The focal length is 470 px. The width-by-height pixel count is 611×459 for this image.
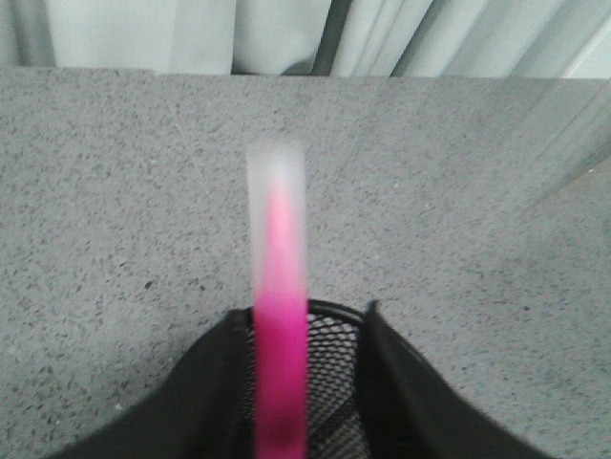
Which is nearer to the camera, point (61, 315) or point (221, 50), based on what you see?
point (61, 315)

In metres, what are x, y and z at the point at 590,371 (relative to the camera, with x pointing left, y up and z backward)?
(-0.180, -0.102, -0.301)

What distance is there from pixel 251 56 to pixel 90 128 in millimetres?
177

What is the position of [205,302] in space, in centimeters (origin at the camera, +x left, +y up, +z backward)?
(5.2, -4.7, -24.3)

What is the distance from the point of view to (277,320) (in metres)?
0.10

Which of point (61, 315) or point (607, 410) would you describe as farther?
point (607, 410)

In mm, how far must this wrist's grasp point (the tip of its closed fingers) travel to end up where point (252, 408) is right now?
37

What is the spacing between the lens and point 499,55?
54.9 cm

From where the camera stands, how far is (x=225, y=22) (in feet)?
1.11

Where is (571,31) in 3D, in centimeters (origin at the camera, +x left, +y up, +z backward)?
(-31.7, 21.4, -56.8)

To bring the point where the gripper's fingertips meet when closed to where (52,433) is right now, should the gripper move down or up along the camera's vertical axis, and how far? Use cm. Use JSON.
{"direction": "down", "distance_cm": 5.4}

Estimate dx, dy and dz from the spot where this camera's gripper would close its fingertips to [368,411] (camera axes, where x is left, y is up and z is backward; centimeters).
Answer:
(-1.5, -1.5, 0.3)

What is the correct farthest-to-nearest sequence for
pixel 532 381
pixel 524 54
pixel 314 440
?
pixel 524 54 > pixel 532 381 > pixel 314 440

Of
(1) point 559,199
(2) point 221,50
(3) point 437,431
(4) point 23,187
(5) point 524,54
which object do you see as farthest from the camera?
(5) point 524,54

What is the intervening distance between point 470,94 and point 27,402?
0.47 metres

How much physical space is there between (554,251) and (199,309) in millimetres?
282

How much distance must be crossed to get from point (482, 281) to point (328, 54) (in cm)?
25.8

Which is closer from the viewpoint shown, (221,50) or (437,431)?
(437,431)

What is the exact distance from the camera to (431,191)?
369 millimetres

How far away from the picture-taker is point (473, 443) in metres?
0.07

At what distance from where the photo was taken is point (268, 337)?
104 mm

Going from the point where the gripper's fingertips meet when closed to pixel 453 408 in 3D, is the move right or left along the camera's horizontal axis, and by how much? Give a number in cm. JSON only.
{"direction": "right", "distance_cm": 2.4}

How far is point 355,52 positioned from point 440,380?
39.9 cm

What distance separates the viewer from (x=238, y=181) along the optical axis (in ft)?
1.00

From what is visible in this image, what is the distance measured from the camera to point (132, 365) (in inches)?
8.30

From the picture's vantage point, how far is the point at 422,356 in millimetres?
92

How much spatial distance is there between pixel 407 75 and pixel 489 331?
286mm
